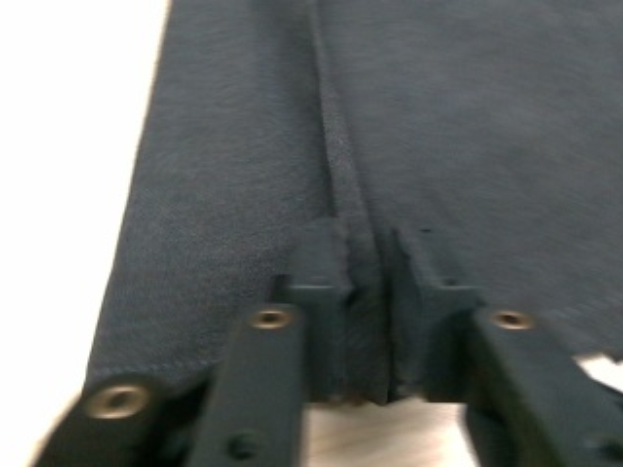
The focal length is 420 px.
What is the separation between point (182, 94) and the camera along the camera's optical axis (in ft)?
0.47

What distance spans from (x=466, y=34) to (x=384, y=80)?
0.04 meters

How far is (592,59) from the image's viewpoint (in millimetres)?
141

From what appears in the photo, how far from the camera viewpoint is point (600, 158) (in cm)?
11.8

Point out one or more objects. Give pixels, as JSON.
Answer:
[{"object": "skirt fabric", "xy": [365, 292]}]

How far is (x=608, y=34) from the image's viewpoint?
14.8 centimetres

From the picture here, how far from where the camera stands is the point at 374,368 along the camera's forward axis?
94 millimetres

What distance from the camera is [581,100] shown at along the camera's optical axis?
0.431 ft

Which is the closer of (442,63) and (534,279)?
(534,279)

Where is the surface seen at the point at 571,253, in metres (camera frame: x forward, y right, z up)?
(0.102, 0.065, -0.005)

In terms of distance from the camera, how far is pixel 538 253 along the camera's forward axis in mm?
103

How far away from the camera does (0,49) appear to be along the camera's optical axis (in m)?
0.17

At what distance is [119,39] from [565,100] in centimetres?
16.1

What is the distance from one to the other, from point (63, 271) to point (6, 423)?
0.135 ft

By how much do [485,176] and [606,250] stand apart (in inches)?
1.39

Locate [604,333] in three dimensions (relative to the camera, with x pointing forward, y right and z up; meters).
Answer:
(0.094, 0.068, -0.023)

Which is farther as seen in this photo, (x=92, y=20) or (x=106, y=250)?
(x=92, y=20)
